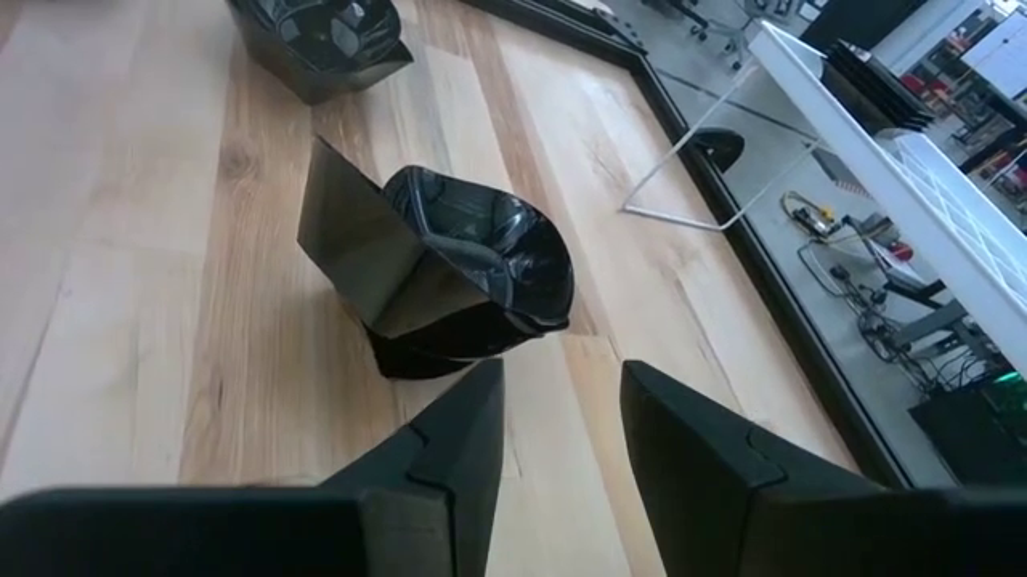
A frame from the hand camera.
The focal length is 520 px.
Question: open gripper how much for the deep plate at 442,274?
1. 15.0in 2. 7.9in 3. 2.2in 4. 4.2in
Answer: 4

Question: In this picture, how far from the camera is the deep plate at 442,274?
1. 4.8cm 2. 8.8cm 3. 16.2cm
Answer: 3

